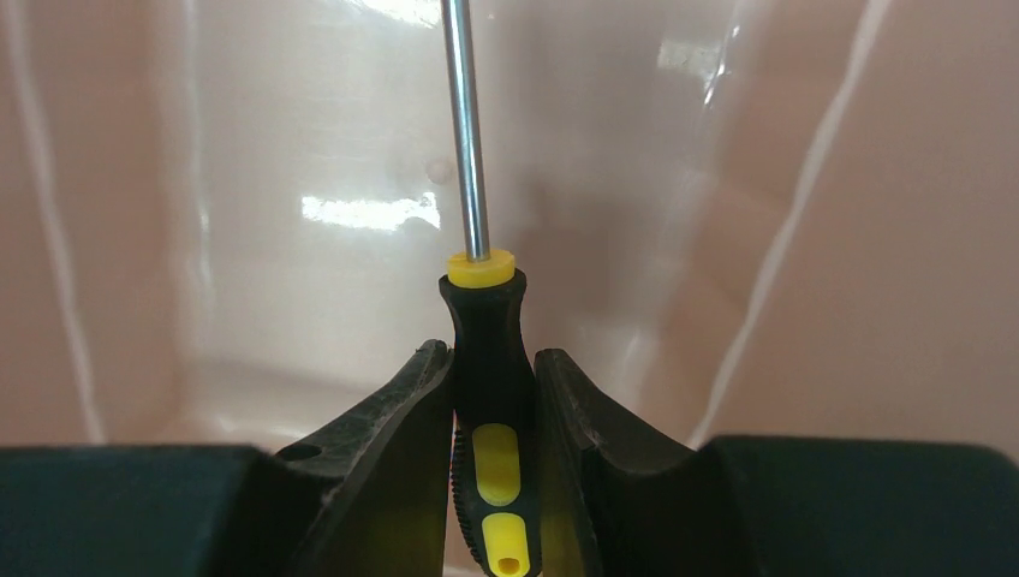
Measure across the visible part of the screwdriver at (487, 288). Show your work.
Actual span ≈ 2.0 cm
Edge pixels: (440, 291), (525, 286)
Span in the image = sqrt((525 - 440)^2 + (291 - 286)^2) = 85 px
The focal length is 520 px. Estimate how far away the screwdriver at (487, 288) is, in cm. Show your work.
Distance = focal length * actual span / span in the image = 520 * 2.0 / 85 = 12.2 cm
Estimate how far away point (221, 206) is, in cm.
16.7
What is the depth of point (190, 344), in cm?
18.5
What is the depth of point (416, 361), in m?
0.125
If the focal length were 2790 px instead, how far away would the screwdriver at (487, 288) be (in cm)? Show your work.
Distance = focal length * actual span / span in the image = 2790 * 2.0 / 85 = 65.6 cm
